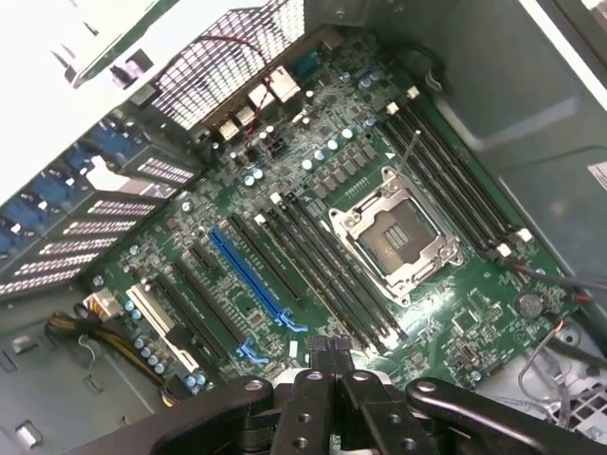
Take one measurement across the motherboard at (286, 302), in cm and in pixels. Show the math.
True span ≈ 30.7 cm
Edge pixels: (186, 384), (470, 155)
Apparent span = √((470 − 186)² + (384 − 155)²) = 365 px
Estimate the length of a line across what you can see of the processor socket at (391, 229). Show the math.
True span ≈ 8.3 cm
Edge pixels: (366, 197), (428, 276)
Apparent span = √((428 − 366)² + (276 − 197)²) = 100 px
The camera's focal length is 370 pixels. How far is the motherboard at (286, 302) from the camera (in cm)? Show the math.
Depth = focal length × true span ÷ apparent span = 370 × 30.7 ÷ 365 = 31.1 cm
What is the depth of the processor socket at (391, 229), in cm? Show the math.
Depth = focal length × true span ÷ apparent span = 370 × 8.3 ÷ 100 = 30.7 cm
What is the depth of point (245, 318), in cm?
31.9
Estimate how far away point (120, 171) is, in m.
0.208
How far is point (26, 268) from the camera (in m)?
0.230
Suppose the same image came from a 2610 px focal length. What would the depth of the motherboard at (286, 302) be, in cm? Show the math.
Depth = focal length × true span ÷ apparent span = 2610 × 30.7 ÷ 365 = 219.5 cm
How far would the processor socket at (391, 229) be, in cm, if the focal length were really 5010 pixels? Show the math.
Depth = focal length × true span ÷ apparent span = 5010 × 8.3 ÷ 100 = 415.8 cm
